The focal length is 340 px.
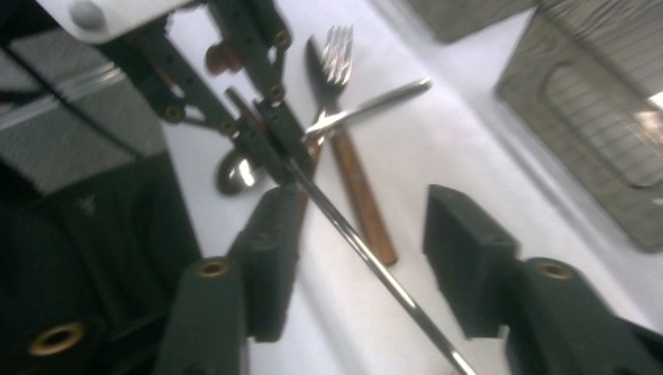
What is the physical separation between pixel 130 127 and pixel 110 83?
0.699 ft

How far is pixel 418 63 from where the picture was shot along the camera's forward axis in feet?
0.921

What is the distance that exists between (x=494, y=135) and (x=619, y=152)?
7.5 cm

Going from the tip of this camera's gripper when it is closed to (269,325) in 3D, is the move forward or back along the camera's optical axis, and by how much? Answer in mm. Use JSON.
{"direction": "back", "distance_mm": 41}

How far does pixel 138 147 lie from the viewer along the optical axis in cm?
102.0

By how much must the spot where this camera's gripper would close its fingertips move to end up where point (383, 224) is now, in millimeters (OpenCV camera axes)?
(25, 16, 103)

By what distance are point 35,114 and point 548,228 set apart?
4.723 feet

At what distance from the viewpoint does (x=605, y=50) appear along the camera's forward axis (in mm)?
272

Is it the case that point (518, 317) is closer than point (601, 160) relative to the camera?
Yes

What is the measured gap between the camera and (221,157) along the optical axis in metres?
0.255

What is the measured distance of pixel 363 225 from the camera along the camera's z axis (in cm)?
21.5

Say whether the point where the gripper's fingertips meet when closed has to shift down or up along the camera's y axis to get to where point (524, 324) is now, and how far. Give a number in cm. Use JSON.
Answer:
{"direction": "down", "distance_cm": 1.8}

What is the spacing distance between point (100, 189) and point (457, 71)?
1.205 ft

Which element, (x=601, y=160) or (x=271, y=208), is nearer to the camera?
(x=271, y=208)

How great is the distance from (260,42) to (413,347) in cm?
17.8

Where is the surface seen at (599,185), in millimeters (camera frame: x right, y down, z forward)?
(168, -2, 210)

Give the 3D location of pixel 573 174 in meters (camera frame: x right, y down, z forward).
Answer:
(0.163, -0.009, 0.227)

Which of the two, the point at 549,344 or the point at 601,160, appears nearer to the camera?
the point at 549,344

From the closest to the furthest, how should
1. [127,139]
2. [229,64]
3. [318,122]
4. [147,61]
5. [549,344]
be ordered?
[549,344]
[147,61]
[229,64]
[318,122]
[127,139]

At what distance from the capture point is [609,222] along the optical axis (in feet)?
0.707

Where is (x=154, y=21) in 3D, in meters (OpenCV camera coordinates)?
(-0.061, -0.058, 0.117)

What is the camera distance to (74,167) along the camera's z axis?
1.020 meters

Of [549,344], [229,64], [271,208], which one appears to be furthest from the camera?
[229,64]

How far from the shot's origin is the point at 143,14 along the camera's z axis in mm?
108

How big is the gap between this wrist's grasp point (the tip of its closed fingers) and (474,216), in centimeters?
4.2

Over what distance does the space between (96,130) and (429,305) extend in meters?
1.189

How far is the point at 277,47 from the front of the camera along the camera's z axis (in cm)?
14.3
